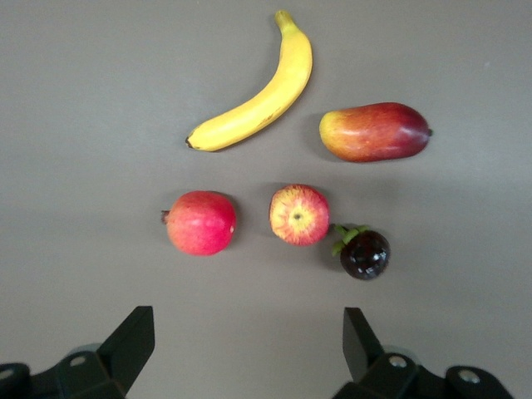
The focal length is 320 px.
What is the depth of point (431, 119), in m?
0.39
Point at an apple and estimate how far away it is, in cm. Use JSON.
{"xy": [300, 212], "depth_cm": 35.1}
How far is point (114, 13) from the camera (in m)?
0.39
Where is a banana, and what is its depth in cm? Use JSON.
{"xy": [237, 124], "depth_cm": 36.4}
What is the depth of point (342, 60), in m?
0.39
